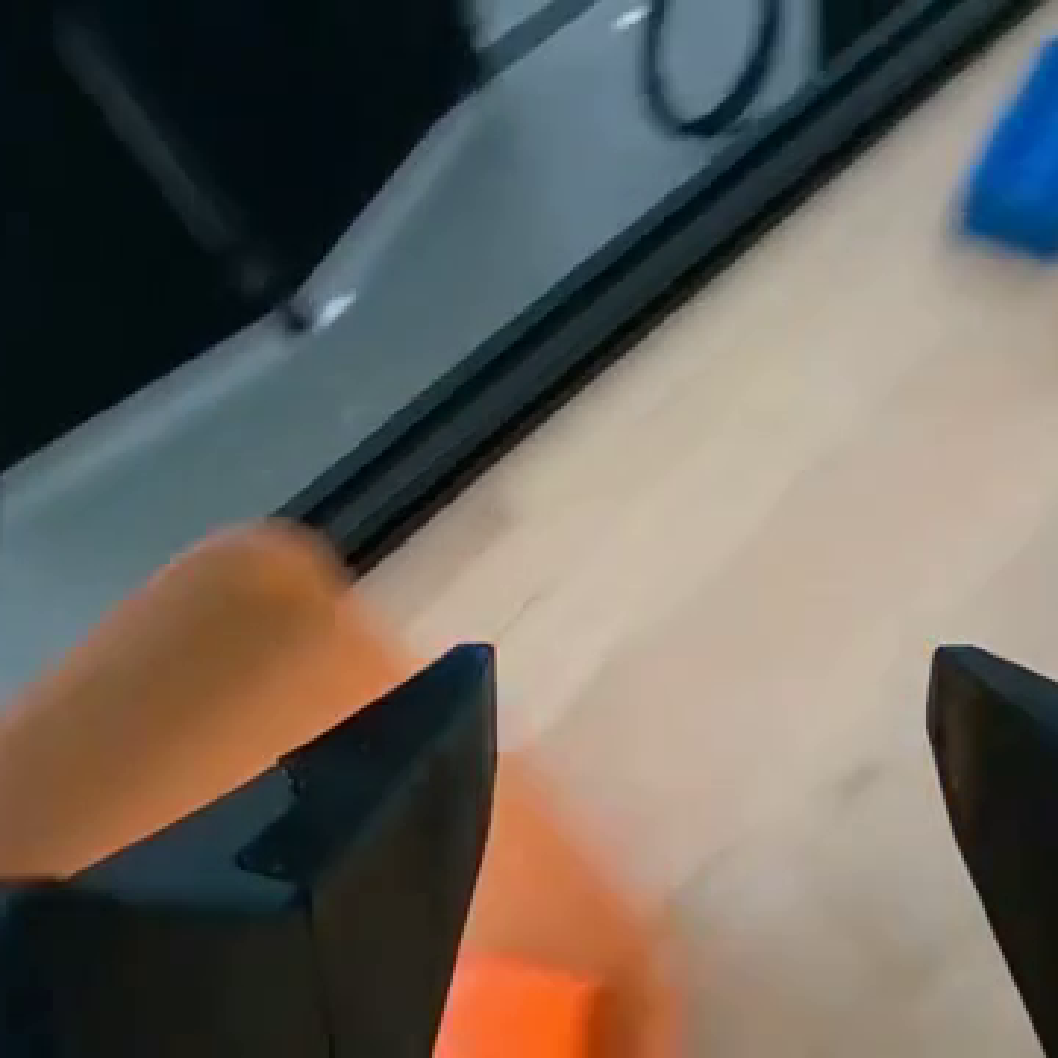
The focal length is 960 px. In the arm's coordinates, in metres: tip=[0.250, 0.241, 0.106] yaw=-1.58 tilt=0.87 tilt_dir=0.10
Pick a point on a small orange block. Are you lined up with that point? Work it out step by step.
Small orange block: pixel (515, 1012)
Spot straight below the gripper: (737, 879)
Gap right in the image ≈ -0.046 m
Gap up in the image ≈ -0.026 m
Image right, in the arm's axes = (cos(yaw), sin(yaw)) = (cos(-1.58), sin(-1.58)) = (-0.009, -1.000)
Image up, in the arm's axes = (-sin(yaw), cos(yaw)) = (1.000, -0.009)
Move = gap right × image right + gap up × image up = -0.046 × (-0.009, -1.000) + (-0.026) × (1.000, -0.009) = (-0.026, 0.046) m
New position = tip + move = (0.250, 0.241) + (-0.026, 0.046) = (0.224, 0.287) m
Distance to move = √((-0.026)² + 0.046²) = 0.053 m
Lined up (within 0.02 m)? 0.053 ≥ 0.02, so no
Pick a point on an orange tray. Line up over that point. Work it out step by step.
Orange tray: pixel (119, 780)
Spot straight below the gripper: (737, 879)
Gap right in the image ≈ -0.137 m
Gap up in the image ≈ 0.021 m
Image right, in the arm's axes = (cos(yaw), sin(yaw)) = (cos(-1.58), sin(-1.58)) = (-0.009, -1.000)
Image up, in the arm's axes = (-sin(yaw), cos(yaw)) = (1.000, -0.009)
Move = gap right × image right + gap up × image up = -0.137 × (-0.009, -1.000) + 0.021 × (1.000, -0.009) = (0.022, 0.137) m
New position = tip + move = (0.250, 0.241) + (0.022, 0.137) = (0.272, 0.378) m
Distance to move = √(0.022² + 0.137²) = 0.139 m
Already lined up (within 0.02 m)? 0.139 ≥ 0.02, so no
